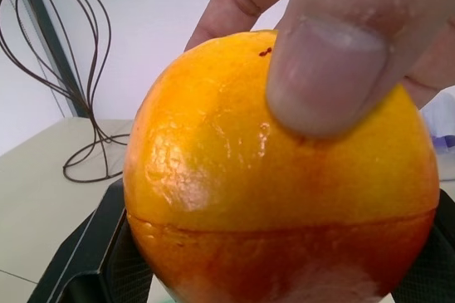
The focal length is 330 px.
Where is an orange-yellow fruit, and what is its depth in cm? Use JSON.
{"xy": [278, 183], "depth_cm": 5.4}
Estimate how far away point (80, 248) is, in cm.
6.0
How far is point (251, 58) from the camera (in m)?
0.063
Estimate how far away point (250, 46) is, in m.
0.065
